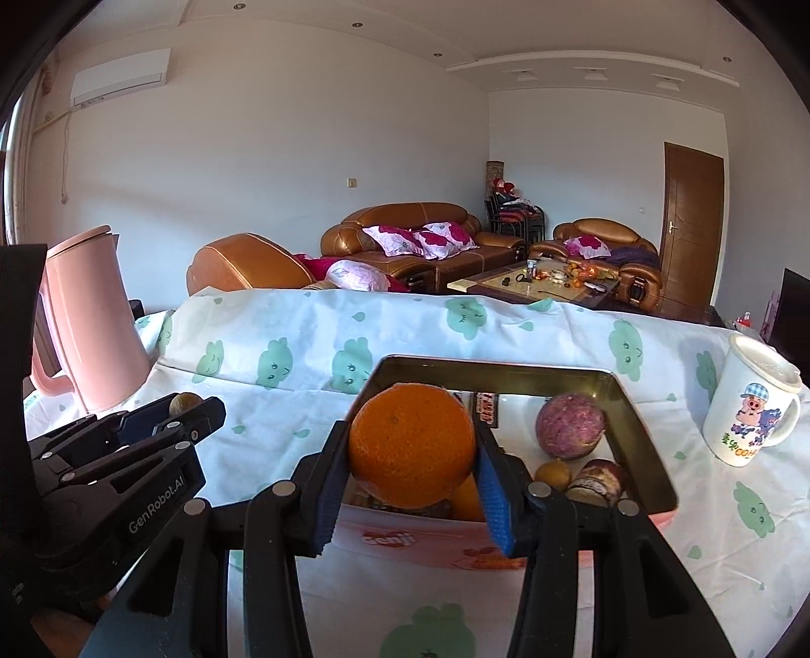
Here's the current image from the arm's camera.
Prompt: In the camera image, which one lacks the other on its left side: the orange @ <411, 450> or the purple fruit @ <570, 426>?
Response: the orange

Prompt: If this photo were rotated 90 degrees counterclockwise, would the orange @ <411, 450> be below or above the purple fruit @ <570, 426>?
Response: below

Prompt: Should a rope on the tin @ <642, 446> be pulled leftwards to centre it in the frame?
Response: yes

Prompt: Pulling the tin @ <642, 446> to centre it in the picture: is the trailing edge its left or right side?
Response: right

